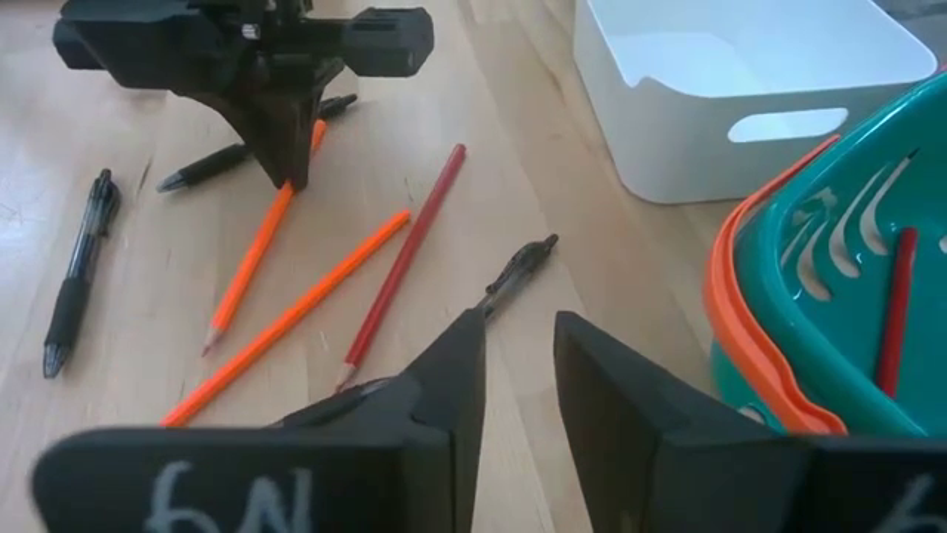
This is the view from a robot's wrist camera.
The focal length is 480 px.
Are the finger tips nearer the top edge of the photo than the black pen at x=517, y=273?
No.
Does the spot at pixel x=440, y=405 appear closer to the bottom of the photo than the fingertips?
Yes.
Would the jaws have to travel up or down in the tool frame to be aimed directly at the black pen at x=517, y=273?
Down.
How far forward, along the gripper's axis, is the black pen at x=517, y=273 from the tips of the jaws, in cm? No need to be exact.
About 14cm.
